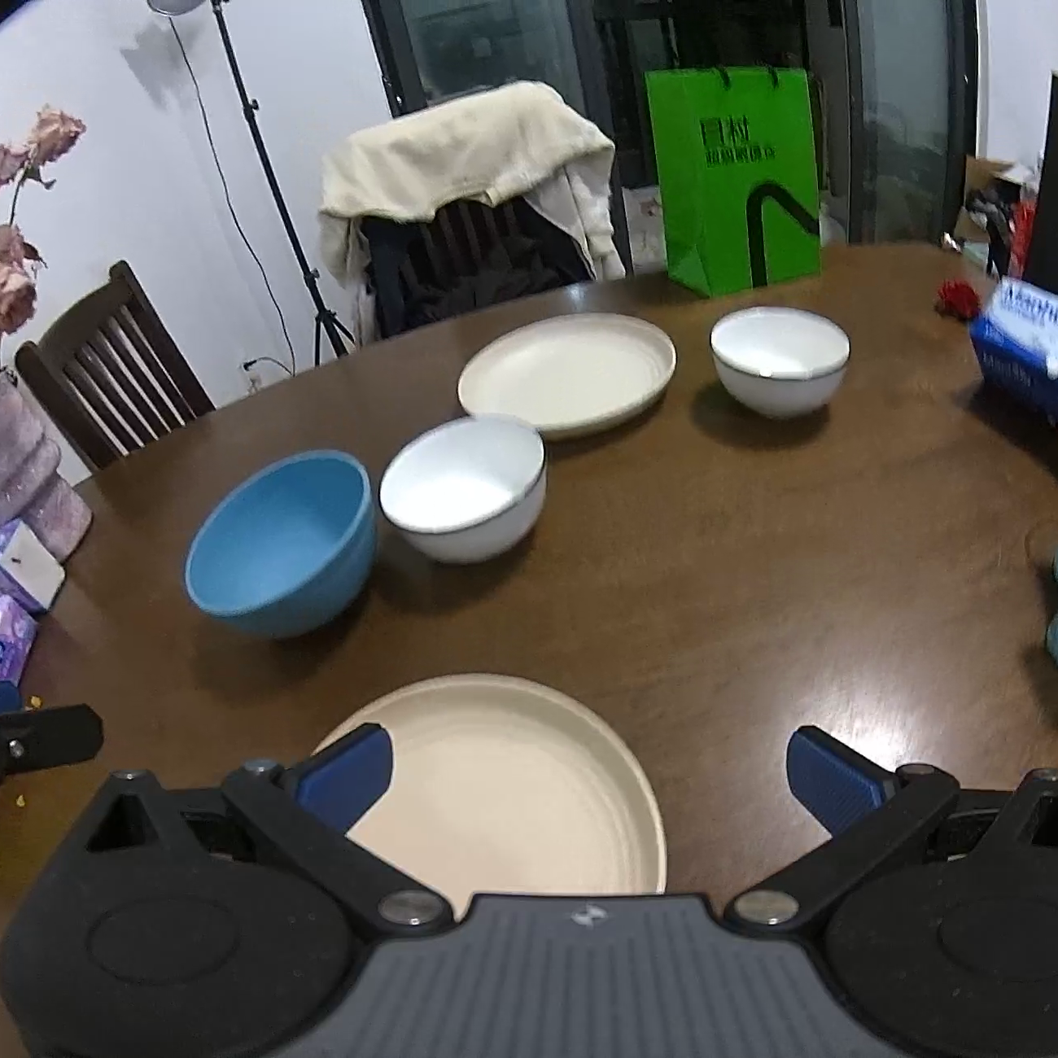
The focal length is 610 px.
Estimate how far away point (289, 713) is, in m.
0.36
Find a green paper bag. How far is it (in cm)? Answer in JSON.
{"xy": [732, 133], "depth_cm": 49.5}
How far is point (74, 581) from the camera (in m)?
0.51
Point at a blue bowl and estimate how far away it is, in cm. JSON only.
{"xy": [280, 556], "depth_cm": 42.4}
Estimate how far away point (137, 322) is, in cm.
86.1
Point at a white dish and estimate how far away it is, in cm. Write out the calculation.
Pixel: (574, 376)
Edge pixels: (458, 392), (676, 361)
Size in the image = √((676 - 458)² + (392 - 361)²) = 220 px
Actual size ≈ 19.8 cm
Depth = focal length × actual size / size in the image = 610 × 19.8 / 220 = 54.9 cm
